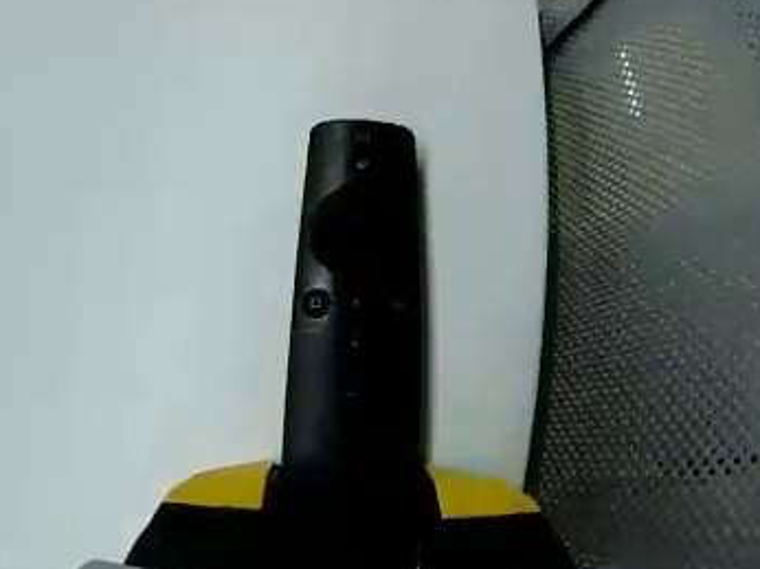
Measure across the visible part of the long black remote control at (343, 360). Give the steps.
Actual size ≈ 3.4 cm
Endpoints: (291, 355), (424, 369)
Size in pixels = √((424 − 291)² + (369 − 355)²) = 134 px
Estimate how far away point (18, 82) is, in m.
0.195
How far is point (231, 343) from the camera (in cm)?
13.8
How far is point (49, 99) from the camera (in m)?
0.187
